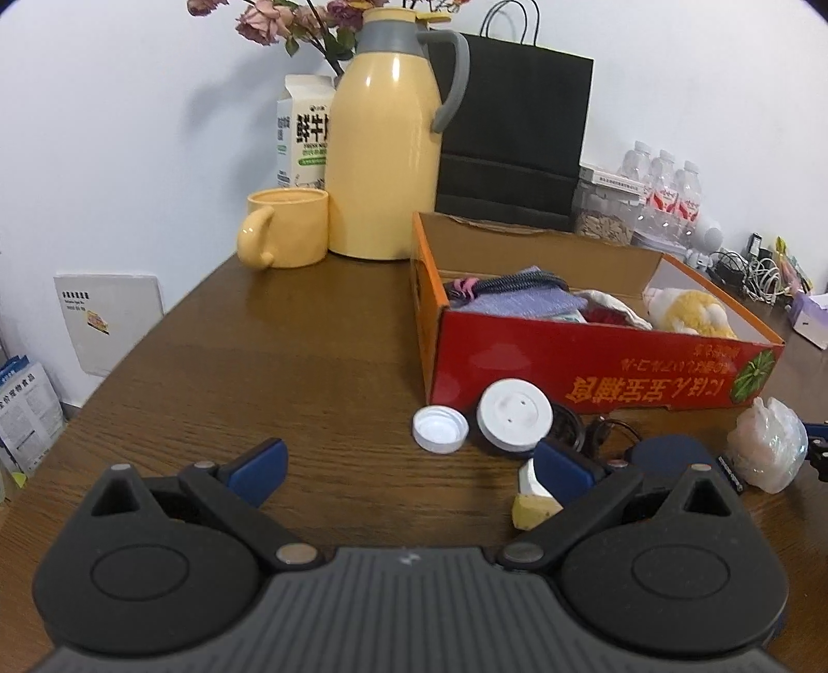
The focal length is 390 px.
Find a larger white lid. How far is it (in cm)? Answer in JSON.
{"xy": [515, 418], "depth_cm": 19.8}
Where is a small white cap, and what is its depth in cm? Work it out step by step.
Position in the image: (440, 428)
Endpoints: (412, 426), (468, 433)
Apparent size = sqrt((468 - 412)^2 + (433 - 426)^2) = 56 px
Physical size: about 3.1 cm
Distance = focal length * physical size / apparent size = 390 * 3.1 / 56 = 21.6 cm
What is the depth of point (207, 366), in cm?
25.4
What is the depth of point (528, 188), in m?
0.535
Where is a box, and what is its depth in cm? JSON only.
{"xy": [570, 363], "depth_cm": 21.3}
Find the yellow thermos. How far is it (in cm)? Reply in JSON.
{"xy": [386, 150], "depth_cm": 38.5}
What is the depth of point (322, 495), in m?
0.177
